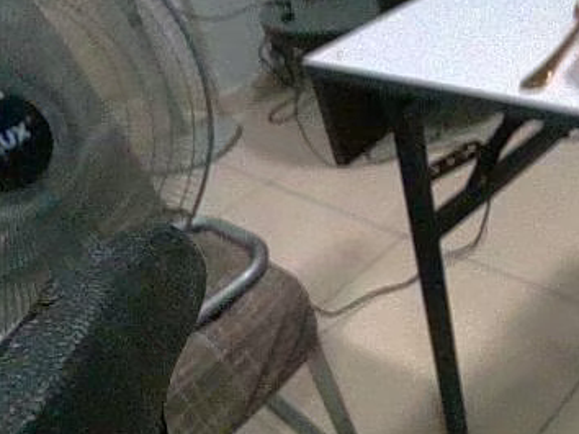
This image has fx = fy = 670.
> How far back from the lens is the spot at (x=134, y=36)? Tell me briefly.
Measured from the camera, the spot at (x=134, y=36) is 28.9 inches away.
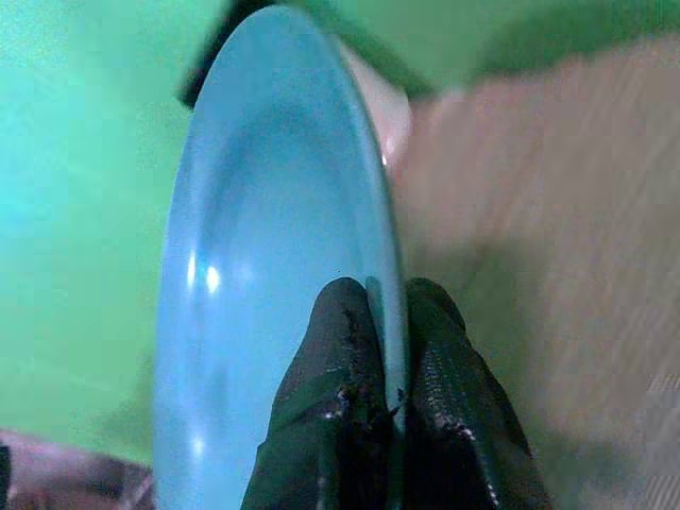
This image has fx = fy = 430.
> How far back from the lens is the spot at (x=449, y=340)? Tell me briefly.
Measured from the camera, the spot at (x=449, y=340) is 2.8 inches away.
